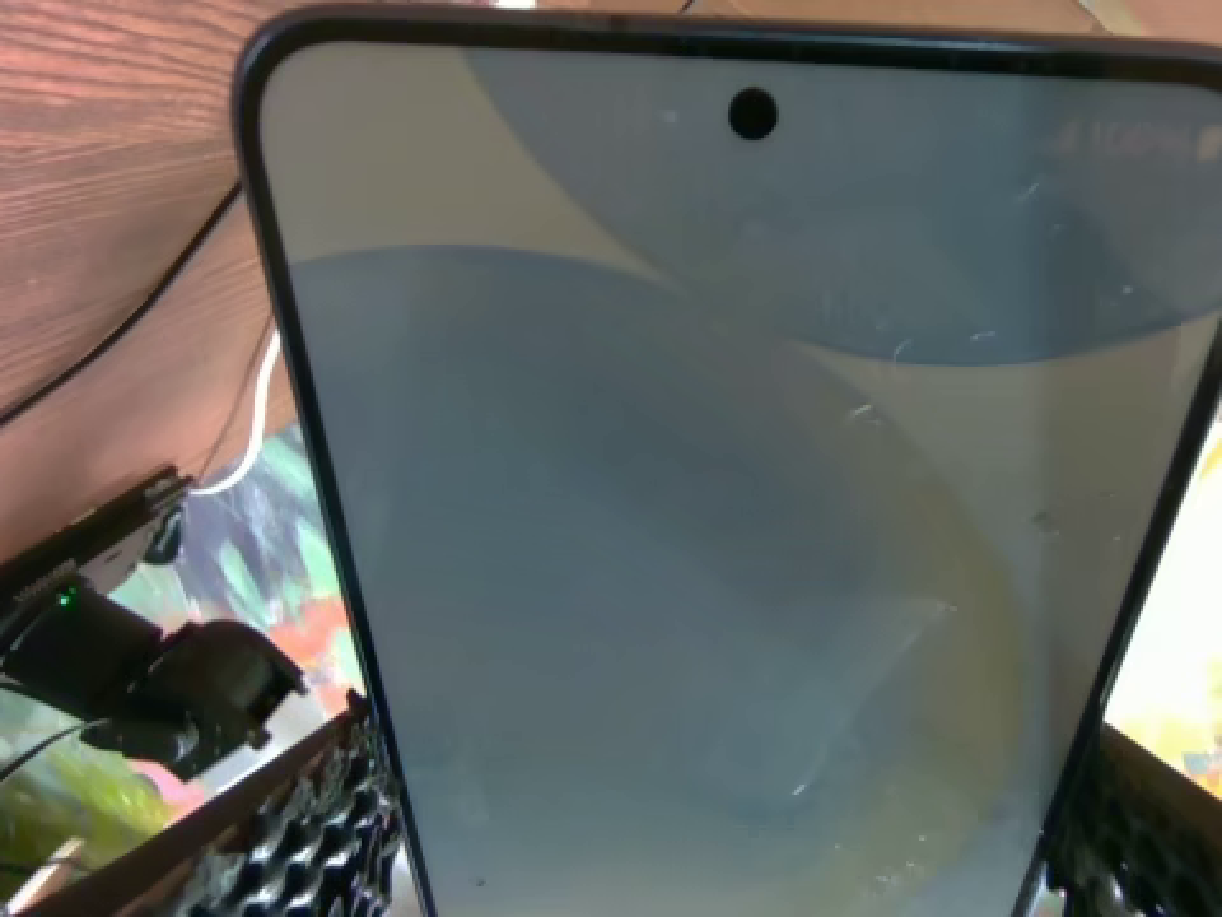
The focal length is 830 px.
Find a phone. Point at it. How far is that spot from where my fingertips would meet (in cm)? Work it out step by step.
Where the fingertips would meet: at (727, 753), depth ≈ 9.5 cm
Phone: at (759, 459), depth ≈ 7.6 cm
Ahead = object depth − fingertip depth = 7.6 − 9.5 = -1.9 cm
Right of the fingertips ≈ 0.3 cm
Down from the fingertips ≈ -3.4 cm
Distance = √(ahead² + right² + down²) = √((-1.9)² + 0.3² + (-3.4)²) = 3.9 cm
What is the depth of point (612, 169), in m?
0.065
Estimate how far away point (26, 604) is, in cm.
46.5
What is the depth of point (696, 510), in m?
0.078
